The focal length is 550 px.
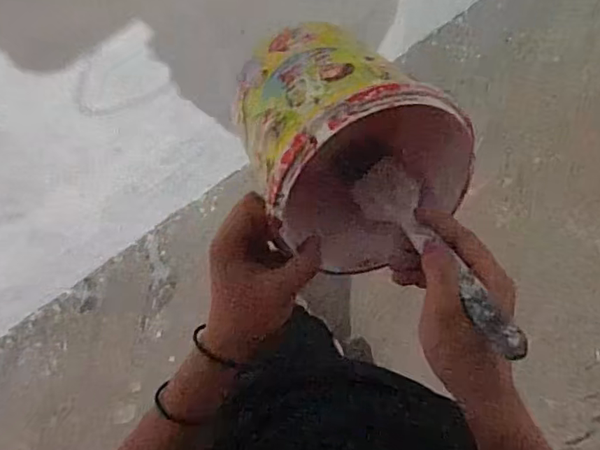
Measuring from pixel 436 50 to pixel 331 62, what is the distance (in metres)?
1.271

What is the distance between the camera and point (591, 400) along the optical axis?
1.548 meters

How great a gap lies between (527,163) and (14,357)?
5.388ft

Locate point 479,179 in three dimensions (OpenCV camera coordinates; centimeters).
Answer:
(52.2, -13.1, 158.6)

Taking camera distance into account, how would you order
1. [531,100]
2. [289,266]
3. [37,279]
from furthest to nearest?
1. [531,100]
2. [37,279]
3. [289,266]

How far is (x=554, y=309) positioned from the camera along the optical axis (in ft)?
5.316

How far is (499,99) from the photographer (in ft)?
5.332

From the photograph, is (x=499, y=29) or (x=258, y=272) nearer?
(x=258, y=272)

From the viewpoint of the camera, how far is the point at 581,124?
1.621m

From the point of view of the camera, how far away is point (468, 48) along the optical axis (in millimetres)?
1612

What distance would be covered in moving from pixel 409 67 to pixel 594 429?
3.765ft

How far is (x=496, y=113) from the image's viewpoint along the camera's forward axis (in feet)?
5.352

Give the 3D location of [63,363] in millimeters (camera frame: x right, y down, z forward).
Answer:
(-722, 425, 1669)

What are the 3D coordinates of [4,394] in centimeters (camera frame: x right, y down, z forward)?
(-91.4, 52.4, 168.6)

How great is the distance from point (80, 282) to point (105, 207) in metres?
0.530

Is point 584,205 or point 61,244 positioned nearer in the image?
point 61,244

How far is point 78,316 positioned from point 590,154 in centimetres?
160.0

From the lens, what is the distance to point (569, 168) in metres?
1.620

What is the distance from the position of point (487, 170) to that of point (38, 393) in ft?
5.001

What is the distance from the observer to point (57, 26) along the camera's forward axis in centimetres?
67.6

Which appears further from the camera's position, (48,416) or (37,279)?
(48,416)

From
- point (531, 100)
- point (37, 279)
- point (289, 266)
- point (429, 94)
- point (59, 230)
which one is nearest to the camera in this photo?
point (429, 94)

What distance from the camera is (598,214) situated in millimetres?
1602
